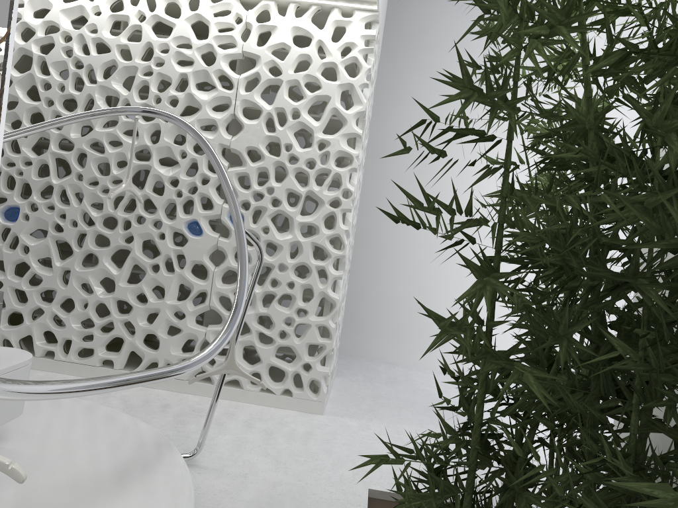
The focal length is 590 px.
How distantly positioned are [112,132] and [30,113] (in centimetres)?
71

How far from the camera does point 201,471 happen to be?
10.7ft

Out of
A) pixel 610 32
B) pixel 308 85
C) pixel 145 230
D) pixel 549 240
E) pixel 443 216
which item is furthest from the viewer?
pixel 443 216

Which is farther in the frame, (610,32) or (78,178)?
(78,178)

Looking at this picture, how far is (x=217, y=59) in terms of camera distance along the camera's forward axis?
14.8ft

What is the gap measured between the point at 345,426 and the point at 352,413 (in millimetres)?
334

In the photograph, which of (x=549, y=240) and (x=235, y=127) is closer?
(x=549, y=240)

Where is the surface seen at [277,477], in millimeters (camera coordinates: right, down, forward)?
(-351, 1271, 3329)

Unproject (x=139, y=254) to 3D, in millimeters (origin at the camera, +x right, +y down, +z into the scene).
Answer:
(-1576, 3, 4634)

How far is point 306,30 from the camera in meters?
4.48

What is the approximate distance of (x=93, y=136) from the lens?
4.61 m

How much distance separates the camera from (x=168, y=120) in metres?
3.84

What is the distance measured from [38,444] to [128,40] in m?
3.14

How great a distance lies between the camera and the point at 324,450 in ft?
12.6

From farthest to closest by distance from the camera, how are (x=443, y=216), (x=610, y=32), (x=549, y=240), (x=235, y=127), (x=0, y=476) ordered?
(x=443, y=216), (x=235, y=127), (x=0, y=476), (x=549, y=240), (x=610, y=32)

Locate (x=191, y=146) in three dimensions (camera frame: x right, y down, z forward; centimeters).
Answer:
(-115, -84, 460)

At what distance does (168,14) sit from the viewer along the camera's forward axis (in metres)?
5.15

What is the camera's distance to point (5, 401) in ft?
8.91

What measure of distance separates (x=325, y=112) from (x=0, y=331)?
10.3 ft

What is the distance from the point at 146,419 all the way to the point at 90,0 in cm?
330

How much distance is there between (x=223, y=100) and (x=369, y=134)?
2.50m

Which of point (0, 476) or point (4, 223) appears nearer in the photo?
point (0, 476)

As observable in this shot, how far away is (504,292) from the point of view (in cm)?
152
